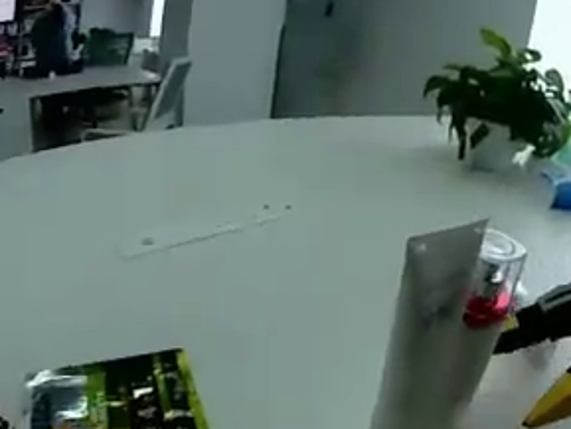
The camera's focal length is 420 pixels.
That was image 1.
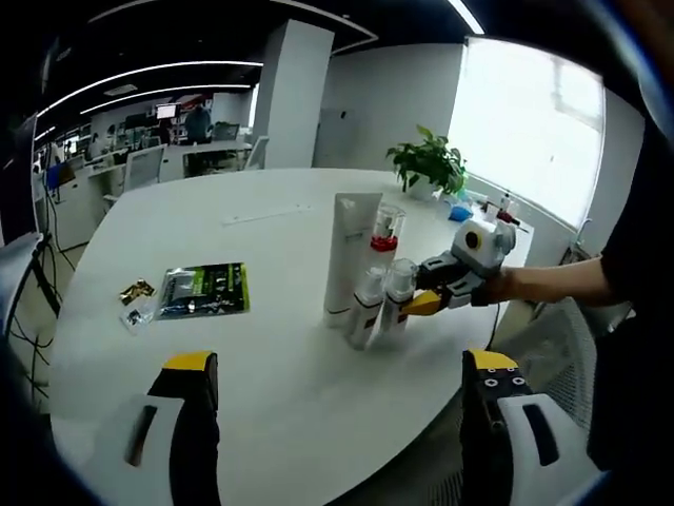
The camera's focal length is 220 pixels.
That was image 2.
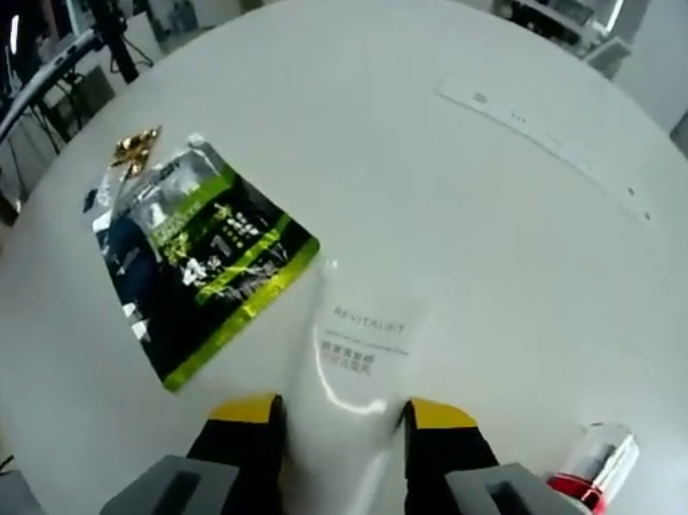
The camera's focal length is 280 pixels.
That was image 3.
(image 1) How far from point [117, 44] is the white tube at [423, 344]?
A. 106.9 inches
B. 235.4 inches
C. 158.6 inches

C. 158.6 inches

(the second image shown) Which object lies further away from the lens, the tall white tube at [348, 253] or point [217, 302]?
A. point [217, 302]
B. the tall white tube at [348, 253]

A. point [217, 302]

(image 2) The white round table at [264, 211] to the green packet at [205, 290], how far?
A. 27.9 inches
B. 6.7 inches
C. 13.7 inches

C. 13.7 inches

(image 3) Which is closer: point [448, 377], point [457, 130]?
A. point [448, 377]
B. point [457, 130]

A. point [448, 377]

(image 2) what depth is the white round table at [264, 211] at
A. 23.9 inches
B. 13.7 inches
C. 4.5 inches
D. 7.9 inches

A. 23.9 inches

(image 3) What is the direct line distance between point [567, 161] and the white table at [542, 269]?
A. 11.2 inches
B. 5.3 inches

B. 5.3 inches

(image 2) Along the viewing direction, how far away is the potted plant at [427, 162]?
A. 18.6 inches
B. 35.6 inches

B. 35.6 inches

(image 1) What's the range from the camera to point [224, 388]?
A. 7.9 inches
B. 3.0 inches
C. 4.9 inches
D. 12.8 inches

D. 12.8 inches

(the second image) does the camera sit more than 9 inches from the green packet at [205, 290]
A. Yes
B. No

A. Yes

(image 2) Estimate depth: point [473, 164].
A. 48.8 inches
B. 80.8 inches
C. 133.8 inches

B. 80.8 inches

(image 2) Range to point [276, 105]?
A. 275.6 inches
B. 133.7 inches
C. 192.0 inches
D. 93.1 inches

D. 93.1 inches

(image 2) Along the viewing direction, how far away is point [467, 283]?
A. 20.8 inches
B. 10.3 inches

B. 10.3 inches

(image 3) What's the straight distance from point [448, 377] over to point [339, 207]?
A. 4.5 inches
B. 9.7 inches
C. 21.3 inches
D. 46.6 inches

A. 4.5 inches

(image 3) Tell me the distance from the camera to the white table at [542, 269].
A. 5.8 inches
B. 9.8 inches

A. 5.8 inches

